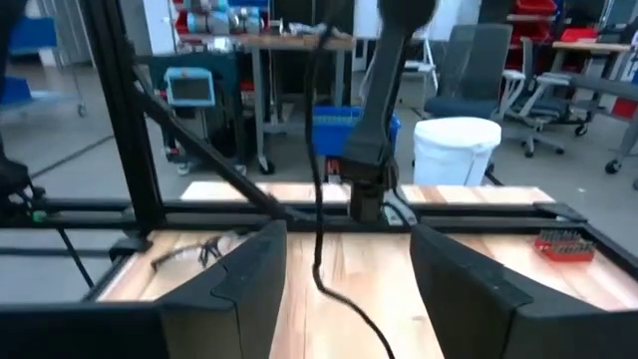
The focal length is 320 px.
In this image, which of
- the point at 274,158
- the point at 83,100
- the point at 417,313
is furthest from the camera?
the point at 83,100

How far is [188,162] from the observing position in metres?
2.477

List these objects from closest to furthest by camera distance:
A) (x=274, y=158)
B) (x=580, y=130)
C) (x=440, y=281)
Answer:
(x=440, y=281) → (x=274, y=158) → (x=580, y=130)

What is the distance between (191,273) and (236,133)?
6.838 feet

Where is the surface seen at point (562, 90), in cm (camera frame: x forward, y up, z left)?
(346.6, 98.7, -262.3)

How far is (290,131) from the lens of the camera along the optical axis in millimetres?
2508

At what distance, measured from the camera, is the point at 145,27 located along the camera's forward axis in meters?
4.226

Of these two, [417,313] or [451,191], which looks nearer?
[417,313]

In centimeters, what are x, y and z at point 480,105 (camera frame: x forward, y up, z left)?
(247.3, 58.6, -123.4)

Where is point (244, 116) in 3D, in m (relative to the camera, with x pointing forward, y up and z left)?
(2.629, 0.531, 0.617)

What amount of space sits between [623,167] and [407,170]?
1.971 metres

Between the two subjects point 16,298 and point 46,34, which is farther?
point 46,34

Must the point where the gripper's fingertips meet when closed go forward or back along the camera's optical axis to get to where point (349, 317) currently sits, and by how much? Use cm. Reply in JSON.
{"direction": "forward", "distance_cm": 27.5}

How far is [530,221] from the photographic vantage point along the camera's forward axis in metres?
0.549

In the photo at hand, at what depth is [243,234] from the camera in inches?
20.65

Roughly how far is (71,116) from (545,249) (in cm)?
490.3

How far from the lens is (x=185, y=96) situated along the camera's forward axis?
2.175 metres

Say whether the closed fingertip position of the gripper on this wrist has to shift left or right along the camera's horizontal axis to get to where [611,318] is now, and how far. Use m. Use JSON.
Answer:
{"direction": "right", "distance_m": 0.027}

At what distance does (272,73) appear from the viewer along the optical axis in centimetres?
270.4

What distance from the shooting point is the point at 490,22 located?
378.3cm

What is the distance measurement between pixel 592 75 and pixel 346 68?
2697mm

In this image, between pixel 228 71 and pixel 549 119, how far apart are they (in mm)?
2920

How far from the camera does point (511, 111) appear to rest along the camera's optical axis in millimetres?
3060

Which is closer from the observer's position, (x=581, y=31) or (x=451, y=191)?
(x=451, y=191)

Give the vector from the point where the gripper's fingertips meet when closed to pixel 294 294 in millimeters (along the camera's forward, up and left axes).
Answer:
(306, -127, 44)

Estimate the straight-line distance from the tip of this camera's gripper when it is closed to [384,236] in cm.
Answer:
43.8

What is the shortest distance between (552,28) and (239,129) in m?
3.686
